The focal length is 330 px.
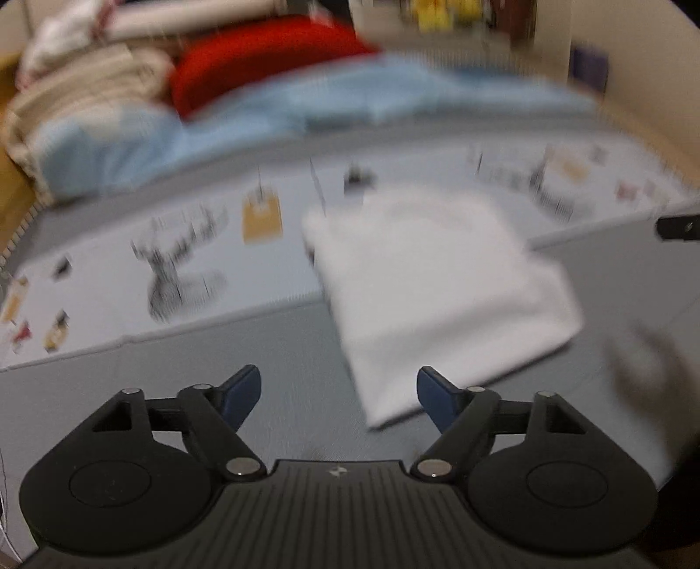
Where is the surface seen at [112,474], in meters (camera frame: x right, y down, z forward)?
(-0.048, 0.038, 0.048)

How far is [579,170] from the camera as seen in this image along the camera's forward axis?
52.1 cm

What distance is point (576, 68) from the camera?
0.891 m

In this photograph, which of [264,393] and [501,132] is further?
[501,132]

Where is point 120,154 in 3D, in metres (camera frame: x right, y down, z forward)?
(-0.543, -0.341, 0.615)

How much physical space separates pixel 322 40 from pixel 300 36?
5.6 cm

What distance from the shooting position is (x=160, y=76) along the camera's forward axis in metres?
0.604

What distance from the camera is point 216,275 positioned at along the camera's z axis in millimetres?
417

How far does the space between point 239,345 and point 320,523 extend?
0.318 m

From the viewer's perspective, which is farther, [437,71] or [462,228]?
[437,71]

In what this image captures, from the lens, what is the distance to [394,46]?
3.428ft

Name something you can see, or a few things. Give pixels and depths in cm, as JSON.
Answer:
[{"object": "white garment", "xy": [438, 285], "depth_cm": 30.7}]

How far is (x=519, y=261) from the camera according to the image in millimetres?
311

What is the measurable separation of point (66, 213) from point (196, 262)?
61.7 centimetres

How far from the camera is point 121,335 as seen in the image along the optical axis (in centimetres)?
36.6

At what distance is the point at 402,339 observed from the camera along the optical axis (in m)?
0.283

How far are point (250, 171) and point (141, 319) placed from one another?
0.360m

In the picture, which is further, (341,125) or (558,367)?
(341,125)
